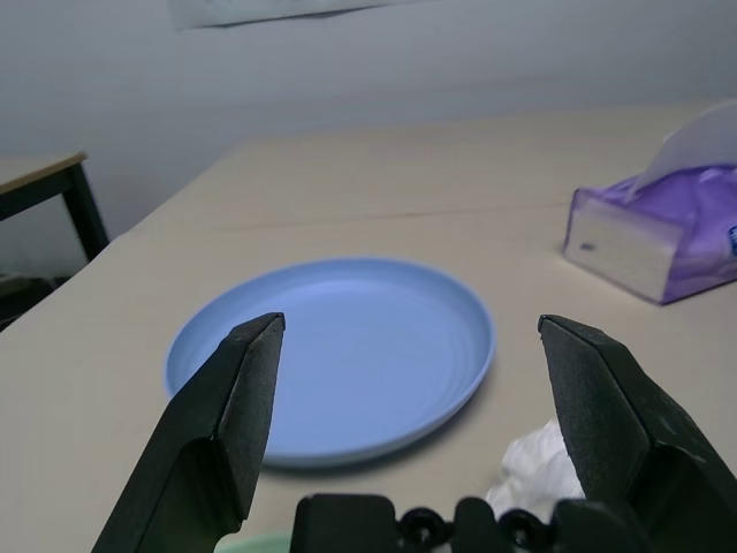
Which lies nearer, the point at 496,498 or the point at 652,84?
the point at 496,498

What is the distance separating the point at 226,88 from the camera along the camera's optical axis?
4.771 ft

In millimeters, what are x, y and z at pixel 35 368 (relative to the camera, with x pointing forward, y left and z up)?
(306, 229, -64)

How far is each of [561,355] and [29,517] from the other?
0.24 meters

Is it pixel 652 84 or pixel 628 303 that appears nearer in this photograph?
pixel 628 303

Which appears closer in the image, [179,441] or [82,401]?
[179,441]

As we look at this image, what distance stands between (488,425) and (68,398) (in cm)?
24.9

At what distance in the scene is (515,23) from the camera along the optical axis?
4.435 ft

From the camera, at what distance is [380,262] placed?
347 millimetres

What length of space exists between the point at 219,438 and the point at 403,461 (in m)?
0.15

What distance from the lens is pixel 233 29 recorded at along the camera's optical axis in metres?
1.38

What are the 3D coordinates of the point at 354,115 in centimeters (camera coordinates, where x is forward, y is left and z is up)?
(148.1, 5.0, 52.3)

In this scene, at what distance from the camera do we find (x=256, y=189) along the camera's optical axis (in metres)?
0.67

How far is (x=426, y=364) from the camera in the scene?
260 mm

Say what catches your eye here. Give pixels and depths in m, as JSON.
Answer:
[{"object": "blue plate", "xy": [333, 357], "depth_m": 0.277}]

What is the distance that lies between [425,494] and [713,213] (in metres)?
0.27

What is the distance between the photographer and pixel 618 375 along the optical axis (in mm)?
84

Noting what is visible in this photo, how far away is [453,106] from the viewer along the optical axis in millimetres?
1462
